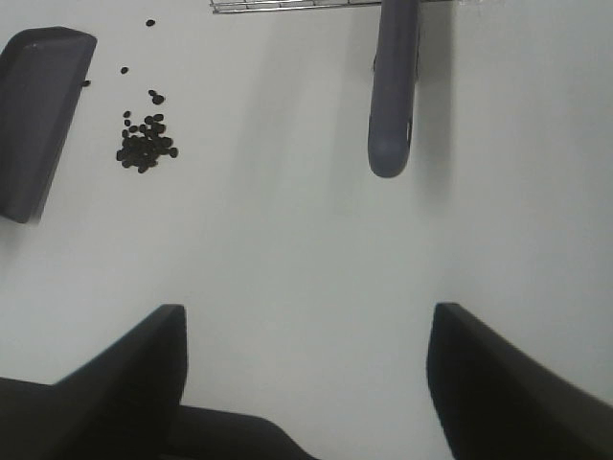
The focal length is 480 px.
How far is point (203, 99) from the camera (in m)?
0.496
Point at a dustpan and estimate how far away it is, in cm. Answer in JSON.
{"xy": [39, 106], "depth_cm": 52.4}
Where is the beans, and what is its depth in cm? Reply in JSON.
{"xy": [146, 149], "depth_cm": 48.8}
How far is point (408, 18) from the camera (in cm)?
34.2
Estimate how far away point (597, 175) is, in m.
0.402
